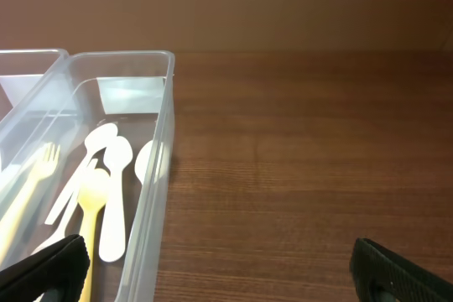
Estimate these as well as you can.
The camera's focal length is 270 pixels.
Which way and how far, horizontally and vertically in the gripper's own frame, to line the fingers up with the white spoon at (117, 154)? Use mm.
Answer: left by 123 mm, then down by 70 mm
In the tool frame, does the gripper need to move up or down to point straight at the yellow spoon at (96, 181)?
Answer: down
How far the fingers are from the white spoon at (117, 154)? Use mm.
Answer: 264 mm
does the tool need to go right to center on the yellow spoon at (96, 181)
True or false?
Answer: false
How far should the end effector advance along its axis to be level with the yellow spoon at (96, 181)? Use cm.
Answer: 18.2 cm
